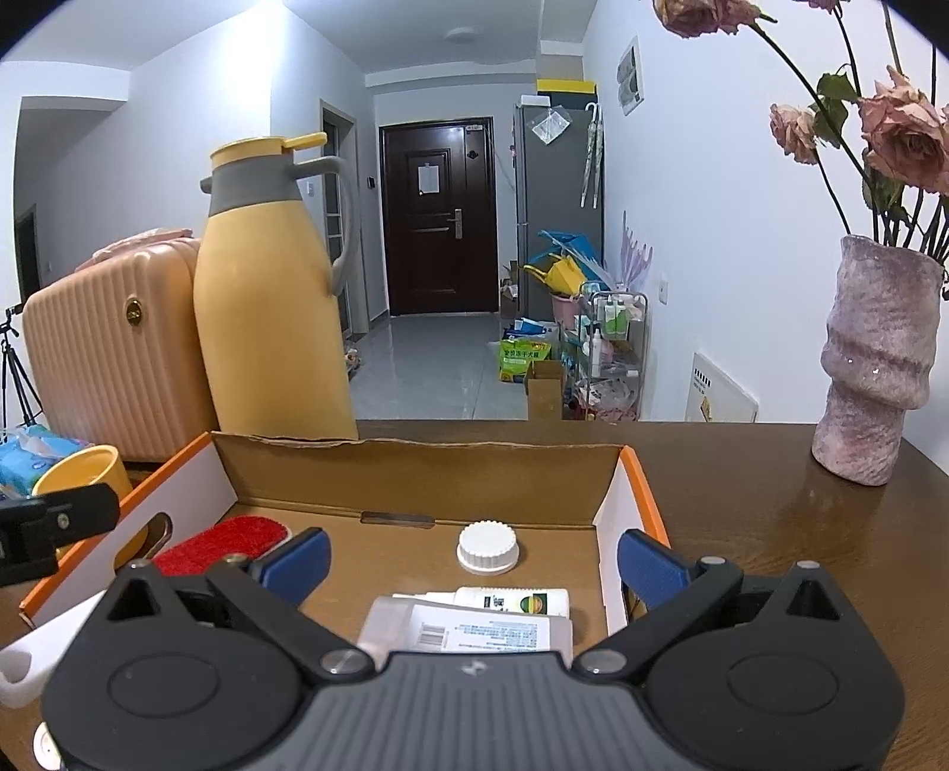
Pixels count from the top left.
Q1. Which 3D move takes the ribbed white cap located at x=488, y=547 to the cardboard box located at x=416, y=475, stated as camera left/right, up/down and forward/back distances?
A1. 5.0 centimeters to the left, 4.3 centimeters up, 3.5 centimeters forward

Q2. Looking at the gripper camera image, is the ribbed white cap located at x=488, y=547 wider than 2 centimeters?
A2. Yep

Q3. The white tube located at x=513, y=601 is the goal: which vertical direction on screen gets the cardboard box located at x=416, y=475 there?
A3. Down

